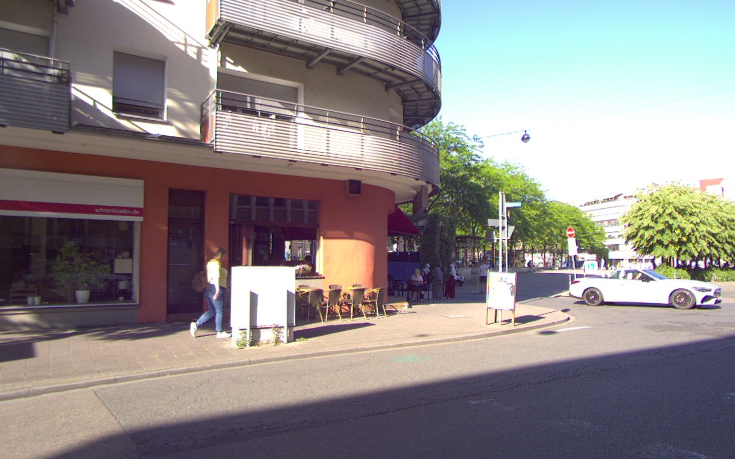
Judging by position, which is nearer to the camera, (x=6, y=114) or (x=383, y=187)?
(x=6, y=114)

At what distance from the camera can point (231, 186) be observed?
12.2 metres

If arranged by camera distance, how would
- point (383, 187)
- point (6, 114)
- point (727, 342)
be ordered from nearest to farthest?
point (6, 114) → point (727, 342) → point (383, 187)

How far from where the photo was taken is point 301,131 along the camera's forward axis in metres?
11.8

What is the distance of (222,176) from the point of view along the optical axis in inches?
475

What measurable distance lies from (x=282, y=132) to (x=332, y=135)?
1.40 m

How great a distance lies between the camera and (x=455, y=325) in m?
11.4

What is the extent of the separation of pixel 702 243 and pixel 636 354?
39686mm

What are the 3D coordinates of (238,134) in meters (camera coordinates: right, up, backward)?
(-2.94, 2.07, -10.90)

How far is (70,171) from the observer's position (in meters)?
10.1

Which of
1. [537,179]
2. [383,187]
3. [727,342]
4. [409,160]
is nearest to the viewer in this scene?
[727,342]

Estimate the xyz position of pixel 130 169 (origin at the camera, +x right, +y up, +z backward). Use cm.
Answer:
(-546, 133, -1082)

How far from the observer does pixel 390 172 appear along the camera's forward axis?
13636mm

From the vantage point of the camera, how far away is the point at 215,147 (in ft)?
34.6

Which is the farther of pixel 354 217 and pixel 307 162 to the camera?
pixel 354 217

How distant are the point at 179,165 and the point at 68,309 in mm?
3965

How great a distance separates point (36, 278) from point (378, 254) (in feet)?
30.5

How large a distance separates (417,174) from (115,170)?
8.09m

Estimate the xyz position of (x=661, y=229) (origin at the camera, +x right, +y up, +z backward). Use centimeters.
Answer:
(2080, -4, -3633)

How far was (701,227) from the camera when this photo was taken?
39517 millimetres

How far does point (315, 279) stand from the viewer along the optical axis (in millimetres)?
13446

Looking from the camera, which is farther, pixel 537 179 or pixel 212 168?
pixel 537 179

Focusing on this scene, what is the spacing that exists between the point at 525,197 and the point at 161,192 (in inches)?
2354
